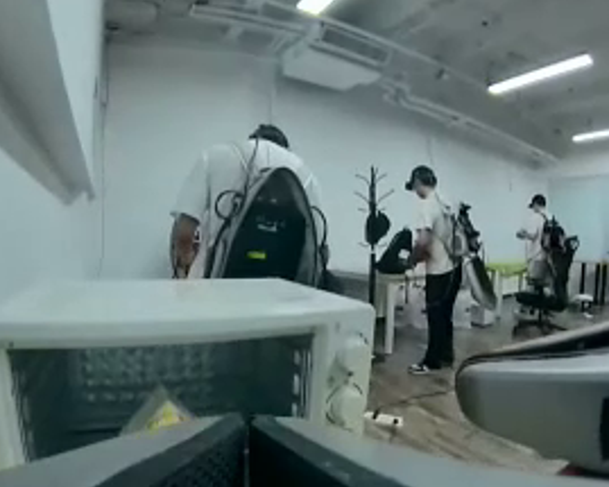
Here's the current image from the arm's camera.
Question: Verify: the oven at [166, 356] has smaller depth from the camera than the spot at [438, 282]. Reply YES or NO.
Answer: YES

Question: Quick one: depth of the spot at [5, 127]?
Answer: 0.66 m

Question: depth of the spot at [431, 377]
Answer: 2.64 m

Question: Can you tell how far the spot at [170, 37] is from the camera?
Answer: 2.93 m

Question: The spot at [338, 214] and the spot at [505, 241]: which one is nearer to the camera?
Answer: the spot at [338, 214]

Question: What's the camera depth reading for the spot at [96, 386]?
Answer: 0.46 m

